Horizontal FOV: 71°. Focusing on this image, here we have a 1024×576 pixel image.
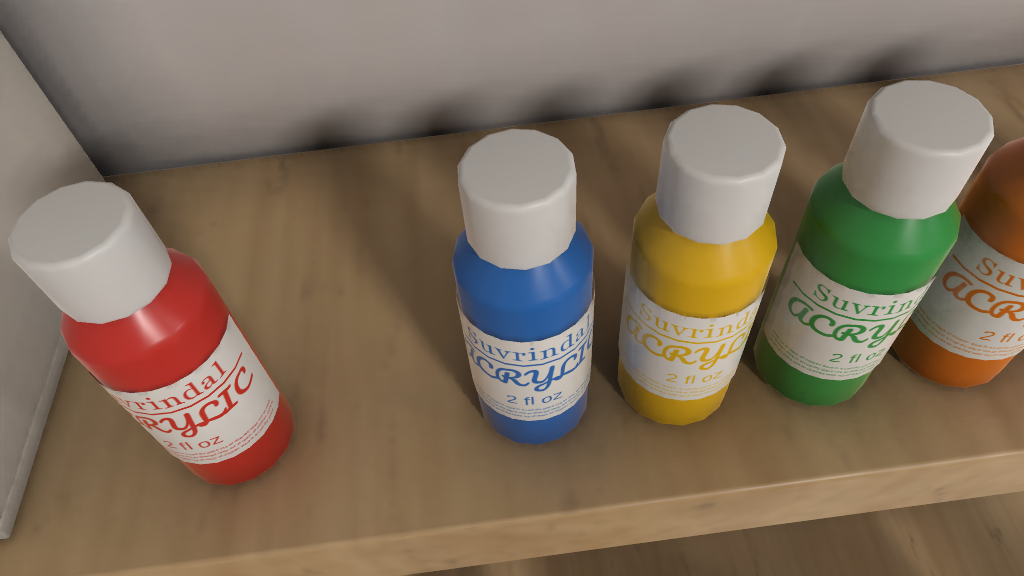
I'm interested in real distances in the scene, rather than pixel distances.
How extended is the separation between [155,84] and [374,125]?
0.274 feet

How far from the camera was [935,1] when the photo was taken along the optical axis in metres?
0.286

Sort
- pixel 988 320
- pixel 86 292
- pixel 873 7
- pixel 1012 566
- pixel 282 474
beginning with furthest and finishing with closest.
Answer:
pixel 1012 566 > pixel 873 7 > pixel 282 474 > pixel 988 320 > pixel 86 292

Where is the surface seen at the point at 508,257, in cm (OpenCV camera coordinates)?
(-0.1, -0.7, 15.4)

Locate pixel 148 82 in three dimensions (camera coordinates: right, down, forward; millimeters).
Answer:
(-139, -78, 275)

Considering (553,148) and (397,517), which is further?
(397,517)

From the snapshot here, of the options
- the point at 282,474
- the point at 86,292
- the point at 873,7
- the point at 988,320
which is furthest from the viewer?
the point at 873,7

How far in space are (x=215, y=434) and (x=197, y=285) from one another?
0.045 metres

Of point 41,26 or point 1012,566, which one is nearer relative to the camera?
point 41,26

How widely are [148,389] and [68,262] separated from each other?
40 millimetres

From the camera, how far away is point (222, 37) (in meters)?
0.264

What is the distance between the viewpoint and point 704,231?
0.155 meters

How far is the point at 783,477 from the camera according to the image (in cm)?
20.6

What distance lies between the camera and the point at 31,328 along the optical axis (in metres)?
0.230

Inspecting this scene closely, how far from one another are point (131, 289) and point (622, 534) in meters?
0.153

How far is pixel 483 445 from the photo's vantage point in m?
0.218

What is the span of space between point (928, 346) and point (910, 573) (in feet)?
1.766

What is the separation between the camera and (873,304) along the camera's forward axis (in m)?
0.175

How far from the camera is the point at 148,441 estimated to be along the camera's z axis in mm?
225

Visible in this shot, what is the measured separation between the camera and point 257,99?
0.286 m

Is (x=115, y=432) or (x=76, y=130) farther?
(x=76, y=130)

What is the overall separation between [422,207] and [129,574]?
0.506ft

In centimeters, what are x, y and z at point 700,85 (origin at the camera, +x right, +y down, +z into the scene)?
(8.0, -8.6, 30.6)
